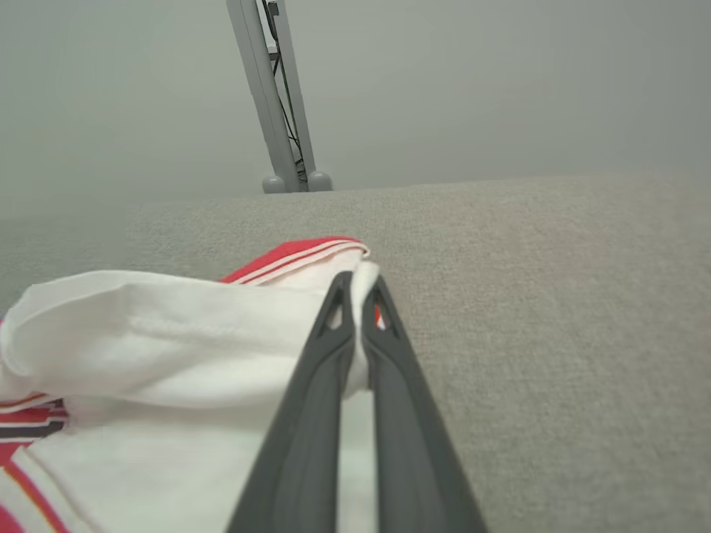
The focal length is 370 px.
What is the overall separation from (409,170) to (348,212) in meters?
0.349

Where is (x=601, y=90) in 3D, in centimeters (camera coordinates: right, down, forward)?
(34.1, -24.5, 48.9)

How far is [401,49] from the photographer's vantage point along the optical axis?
48.3cm

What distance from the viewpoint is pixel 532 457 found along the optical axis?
4.94 inches

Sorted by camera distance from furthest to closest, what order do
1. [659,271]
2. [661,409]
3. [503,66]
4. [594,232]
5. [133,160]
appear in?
[133,160]
[503,66]
[594,232]
[659,271]
[661,409]

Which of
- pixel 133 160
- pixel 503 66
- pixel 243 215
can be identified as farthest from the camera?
pixel 133 160

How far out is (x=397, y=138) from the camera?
560 millimetres

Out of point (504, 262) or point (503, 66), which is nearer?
point (504, 262)

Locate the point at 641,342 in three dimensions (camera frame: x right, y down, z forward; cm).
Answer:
(12.6, 3.4, 15.7)

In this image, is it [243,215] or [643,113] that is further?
[643,113]

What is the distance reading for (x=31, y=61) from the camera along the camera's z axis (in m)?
0.506

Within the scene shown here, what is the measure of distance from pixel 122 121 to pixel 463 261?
59.4 cm

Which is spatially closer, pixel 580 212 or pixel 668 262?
pixel 668 262

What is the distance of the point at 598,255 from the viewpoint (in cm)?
20.4

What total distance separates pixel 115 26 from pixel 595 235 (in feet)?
2.023

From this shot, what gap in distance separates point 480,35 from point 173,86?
0.433 m

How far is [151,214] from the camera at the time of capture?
0.318 m

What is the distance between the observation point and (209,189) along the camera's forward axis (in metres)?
0.627

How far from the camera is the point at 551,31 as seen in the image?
0.452 meters

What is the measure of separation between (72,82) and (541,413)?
0.705m

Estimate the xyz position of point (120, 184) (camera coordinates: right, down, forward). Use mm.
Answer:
(-411, -144, 633)

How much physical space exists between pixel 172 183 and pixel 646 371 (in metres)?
0.676

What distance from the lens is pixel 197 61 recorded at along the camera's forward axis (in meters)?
0.501
